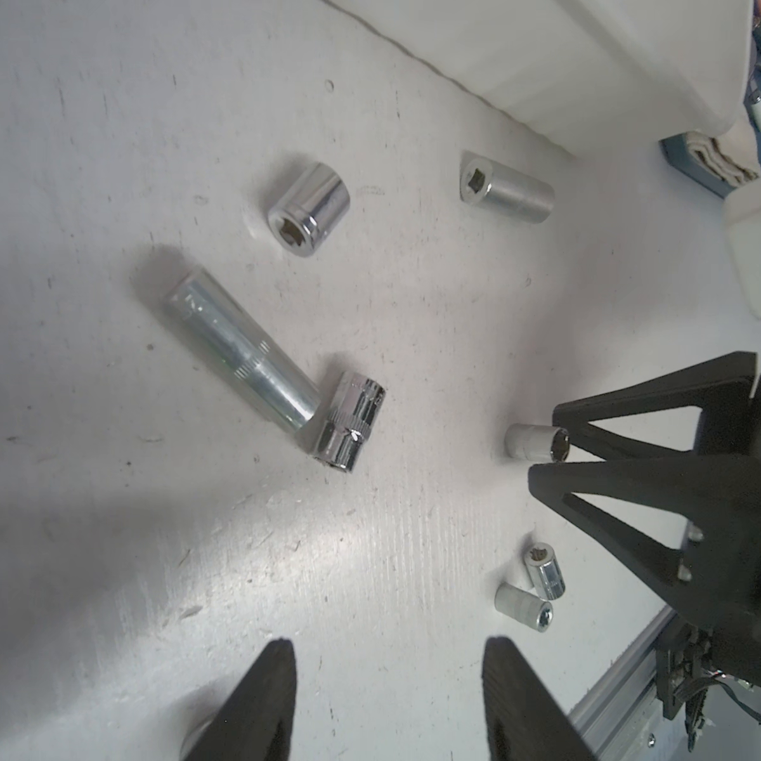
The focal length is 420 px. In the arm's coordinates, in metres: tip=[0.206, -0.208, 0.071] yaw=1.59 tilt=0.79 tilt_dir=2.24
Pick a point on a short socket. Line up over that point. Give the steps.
Short socket: at (350, 423)
Where the gripper would land: (255, 565)
Gap right in the picture ≈ 0.026 m
Gap up in the picture ≈ 0.043 m
Picture right, in the arm's axes = (cos(yaw), sin(yaw)) = (cos(1.59), sin(1.59)) = (-0.019, 1.000)
Picture up, in the arm's axes = (-sin(yaw), cos(yaw)) = (-1.000, -0.019)
Move = gap right · picture right + gap up · picture up = 0.026 · (-0.019, 1.000) + 0.043 · (-1.000, -0.019) = (-0.043, 0.025) m
Goal = tip + move = (0.206, -0.208) + (-0.043, 0.025) = (0.163, -0.183) m
Length of the move = √((-0.043)² + 0.025²) = 0.050 m
Lined up before moving (within 0.02 m)? 0.050 ≥ 0.02, so no
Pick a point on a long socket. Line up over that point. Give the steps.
Long socket: at (239, 359)
Where the gripper would land: (255, 565)
Gap right in the picture ≈ -0.012 m
Gap up in the picture ≈ 0.060 m
Picture right, in the arm's axes = (cos(yaw), sin(yaw)) = (cos(1.59), sin(1.59)) = (-0.019, 1.000)
Picture up, in the arm's axes = (-sin(yaw), cos(yaw)) = (-1.000, -0.019)
Move = gap right · picture right + gap up · picture up = -0.012 · (-0.019, 1.000) + 0.060 · (-1.000, -0.019) = (-0.060, -0.013) m
Goal = tip + move = (0.206, -0.208) + (-0.060, -0.013) = (0.146, -0.221) m
Length of the move = √((-0.060)² + (-0.013)²) = 0.061 m
Lined up before moving (within 0.02 m)? 0.061 ≥ 0.02, so no
